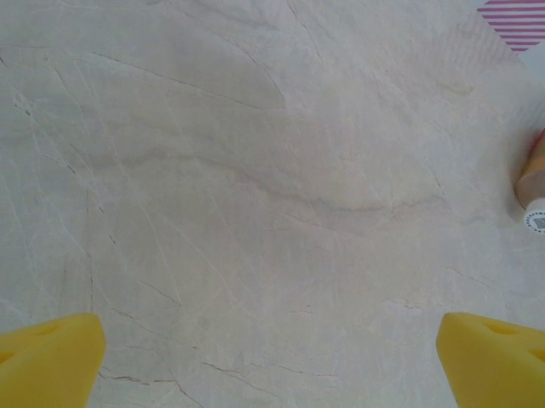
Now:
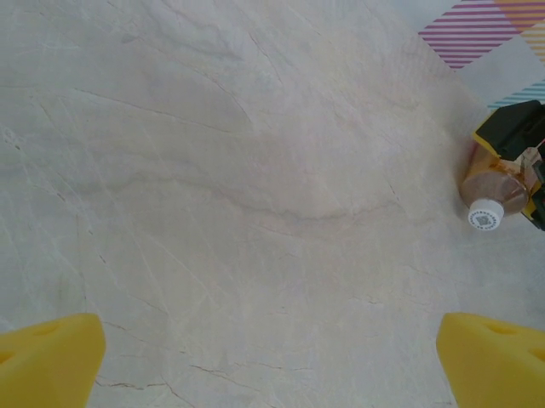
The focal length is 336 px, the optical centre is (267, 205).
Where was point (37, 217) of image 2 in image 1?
[45, 189]
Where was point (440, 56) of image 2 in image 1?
[501, 37]
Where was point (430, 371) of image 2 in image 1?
hidden
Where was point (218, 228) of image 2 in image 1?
[241, 213]
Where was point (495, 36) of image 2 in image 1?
out of view
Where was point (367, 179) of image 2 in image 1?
[410, 170]
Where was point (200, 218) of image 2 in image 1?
[222, 202]
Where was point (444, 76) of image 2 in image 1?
[505, 59]
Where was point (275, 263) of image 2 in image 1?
[302, 257]
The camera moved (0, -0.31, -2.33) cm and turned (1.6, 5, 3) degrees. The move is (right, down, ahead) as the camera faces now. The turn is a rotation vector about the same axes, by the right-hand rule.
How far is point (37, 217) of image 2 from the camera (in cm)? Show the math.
Same point in image 1: (45, 189)
Lens distortion: small
Corrected for the turn = (45, 189) rotated by (-1.6, -5, -3) degrees = (0, 211)
Shift in x = 0 - 37 = -37 px
Pixels from centre = 0 - 267 = -267 px
Depth = (focal length * move right - pixels from centre * move ahead) / shift = (336 * 0 - (-267) * (-2.33)) / (-37) = (0 - 622.11) / (-37) = -622.11 / (-37) = 16.8 cm
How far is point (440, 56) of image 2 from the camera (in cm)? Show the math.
Same point in image 1: (501, 37)
Lens distortion: small
Corrected for the turn = (501, 37) rotated by (-1.6, -5, -3) degrees = (449, 47)
Shift in x = 449 - 440 = 9 px, too small to triangulate
Estimated depth ~ 47.5 cm
